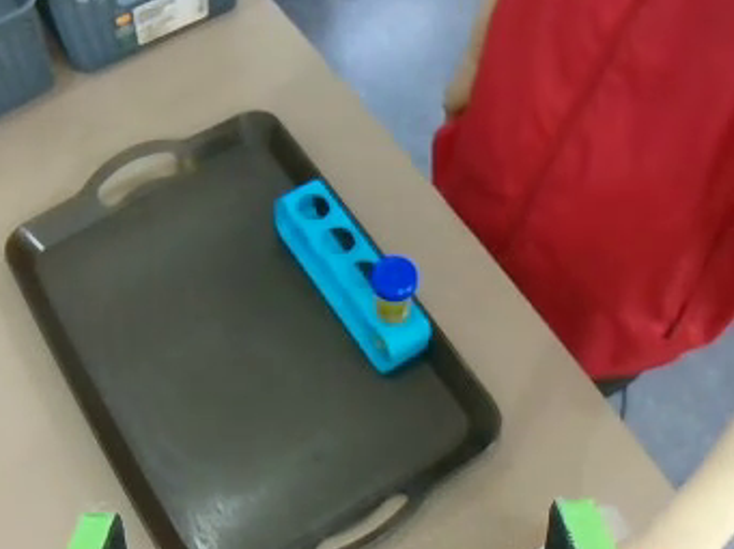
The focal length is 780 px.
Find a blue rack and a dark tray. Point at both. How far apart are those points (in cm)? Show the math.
Blue rack: at (317, 229), depth ~ 64.3 cm
Dark tray: at (265, 455), depth ~ 61.8 cm
Difference in the image plane ~ 18.7 cm
Depth difference = 64.3 - 61.8 = 2.5 cm
Total distance = sqrt(difference in the image plane**2 + depth difference**2) = sqrt(18.7**2 + 2.5**2) = 18.9 cm
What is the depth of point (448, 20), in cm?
208.5
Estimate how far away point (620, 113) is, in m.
0.544
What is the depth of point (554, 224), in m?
0.652
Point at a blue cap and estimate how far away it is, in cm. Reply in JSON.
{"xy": [394, 278], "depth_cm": 56.2}
